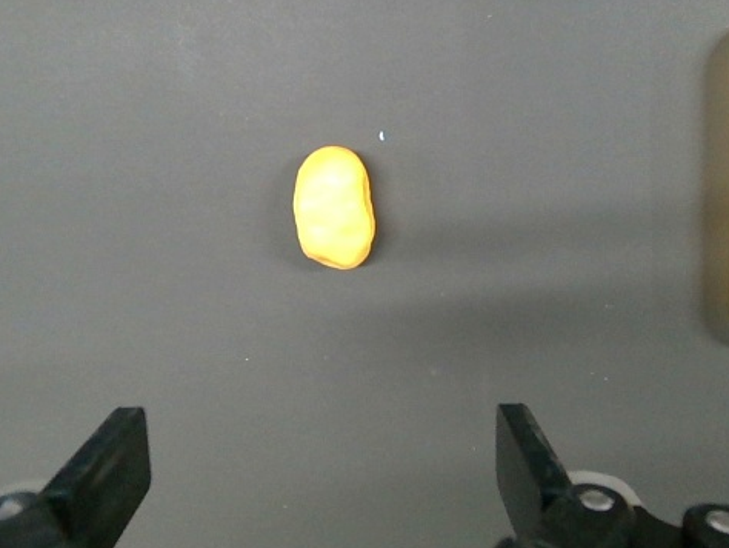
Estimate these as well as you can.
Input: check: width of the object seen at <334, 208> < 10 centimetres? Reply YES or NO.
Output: YES
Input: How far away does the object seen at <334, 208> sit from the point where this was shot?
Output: ~43.3 centimetres
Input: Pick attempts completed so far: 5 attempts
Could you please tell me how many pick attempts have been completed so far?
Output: 5 attempts
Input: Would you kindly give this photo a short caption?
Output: Yellow lump on a grey surface
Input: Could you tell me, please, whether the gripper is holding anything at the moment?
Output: No, it isn't.
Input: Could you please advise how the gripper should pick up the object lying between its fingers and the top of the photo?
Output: Close the fingers gently around its sides, as it may be soft and could be squashed.
